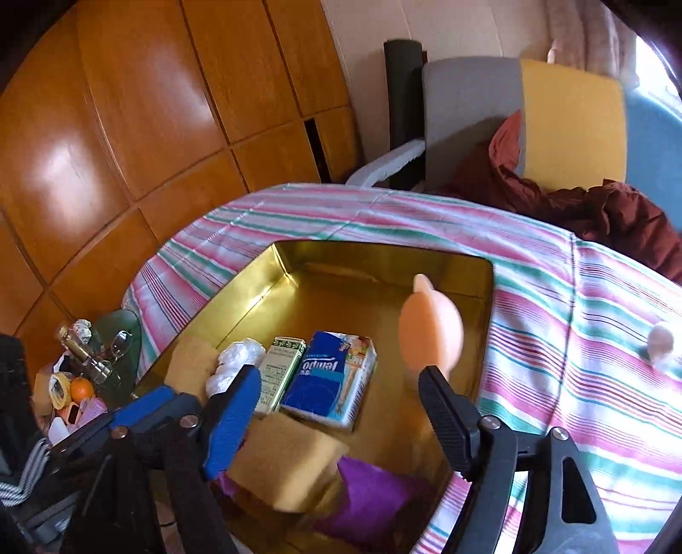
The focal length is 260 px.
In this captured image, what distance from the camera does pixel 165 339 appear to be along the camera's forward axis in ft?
1.048

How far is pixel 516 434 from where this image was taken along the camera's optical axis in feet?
0.207

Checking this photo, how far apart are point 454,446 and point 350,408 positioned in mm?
108

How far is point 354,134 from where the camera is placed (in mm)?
1183

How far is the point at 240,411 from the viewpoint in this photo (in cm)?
8.7

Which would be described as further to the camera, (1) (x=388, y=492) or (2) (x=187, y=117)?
(2) (x=187, y=117)

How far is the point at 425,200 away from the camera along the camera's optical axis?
0.415 m

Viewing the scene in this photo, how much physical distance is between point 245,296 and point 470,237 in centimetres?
30.2

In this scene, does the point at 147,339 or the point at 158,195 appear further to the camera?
the point at 158,195

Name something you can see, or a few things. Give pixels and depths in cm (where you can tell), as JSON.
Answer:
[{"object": "blue tissue pack", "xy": [328, 384], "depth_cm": 18.2}, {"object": "cluttered glass side table", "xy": [85, 367]}, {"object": "green carton", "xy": [277, 371], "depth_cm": 19.8}, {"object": "white plastic wad", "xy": [232, 362], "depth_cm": 21.4}, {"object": "purple packet", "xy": [375, 494], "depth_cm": 11.4}, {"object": "wooden wardrobe", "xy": [128, 128]}]

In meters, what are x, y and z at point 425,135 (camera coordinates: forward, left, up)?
(0.794, -0.316, 0.596)

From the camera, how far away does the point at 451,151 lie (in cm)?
75.7

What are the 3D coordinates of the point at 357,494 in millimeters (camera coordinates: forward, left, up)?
(115, -10, -109)

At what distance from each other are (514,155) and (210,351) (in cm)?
84.5

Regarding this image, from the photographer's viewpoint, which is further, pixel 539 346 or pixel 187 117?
pixel 187 117

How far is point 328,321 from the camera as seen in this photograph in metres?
0.273

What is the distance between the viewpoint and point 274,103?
801mm

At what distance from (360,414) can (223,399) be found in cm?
13.3
